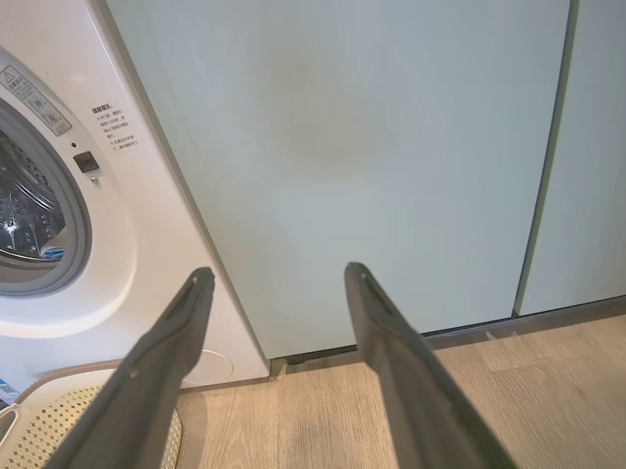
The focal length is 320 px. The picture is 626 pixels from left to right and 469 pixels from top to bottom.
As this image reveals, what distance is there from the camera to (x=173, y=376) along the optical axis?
7.0 centimetres

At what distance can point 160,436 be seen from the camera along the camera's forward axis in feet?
0.209

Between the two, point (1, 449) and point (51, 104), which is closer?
point (51, 104)

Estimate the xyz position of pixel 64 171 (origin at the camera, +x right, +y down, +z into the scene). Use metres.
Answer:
(-0.305, -0.078, 0.356)

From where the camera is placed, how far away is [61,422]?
54.7 cm

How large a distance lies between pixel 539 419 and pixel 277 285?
1.465 ft

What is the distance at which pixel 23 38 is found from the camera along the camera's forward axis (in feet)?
0.854

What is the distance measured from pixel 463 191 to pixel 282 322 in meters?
0.320

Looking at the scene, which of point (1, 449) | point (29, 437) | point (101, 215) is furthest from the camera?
point (29, 437)

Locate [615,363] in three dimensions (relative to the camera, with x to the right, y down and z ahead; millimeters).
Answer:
(498, 212, 541)

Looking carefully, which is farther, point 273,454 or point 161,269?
point 273,454

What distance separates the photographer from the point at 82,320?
48.6 centimetres

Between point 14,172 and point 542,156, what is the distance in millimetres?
723

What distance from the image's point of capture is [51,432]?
0.532m

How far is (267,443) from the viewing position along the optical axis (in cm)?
52.0

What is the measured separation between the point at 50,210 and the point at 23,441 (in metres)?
0.413

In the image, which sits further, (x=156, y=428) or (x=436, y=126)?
(x=436, y=126)

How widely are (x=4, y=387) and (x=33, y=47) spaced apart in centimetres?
67.9

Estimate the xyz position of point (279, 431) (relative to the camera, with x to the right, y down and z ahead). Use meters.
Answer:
(-0.057, 0.339, 0.534)

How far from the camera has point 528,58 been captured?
0.332m

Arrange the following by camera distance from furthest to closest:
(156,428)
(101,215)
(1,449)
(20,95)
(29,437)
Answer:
(29,437) > (1,449) > (101,215) > (20,95) > (156,428)

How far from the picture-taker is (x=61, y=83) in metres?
0.285

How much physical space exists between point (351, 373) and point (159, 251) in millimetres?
416
